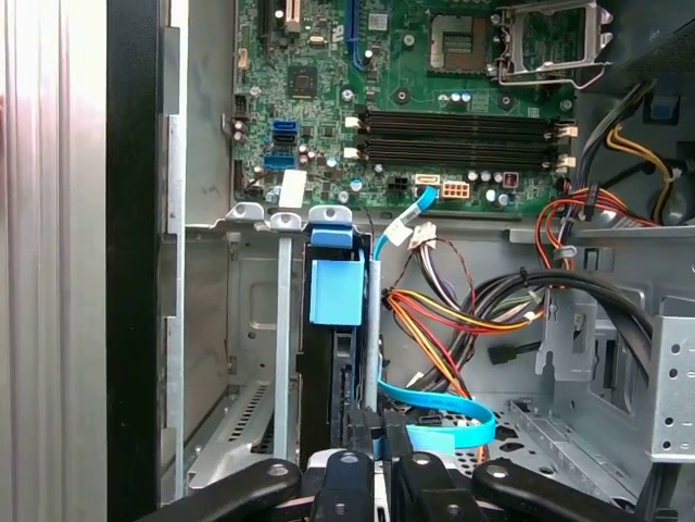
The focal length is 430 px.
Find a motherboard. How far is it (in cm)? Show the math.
Position in the image: (375, 97)
Opposite edges: (235, 96), (572, 110)
Apparent size = sqrt((572 - 235)^2 + (110 - 96)^2) = 337 px
Physical size ≈ 23.9 cm
Distance = focal length * physical size / apparent size = 430 * 23.9 / 337 = 30.5 cm
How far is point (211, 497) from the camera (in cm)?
8.9
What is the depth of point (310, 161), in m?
0.306
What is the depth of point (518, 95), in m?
0.305
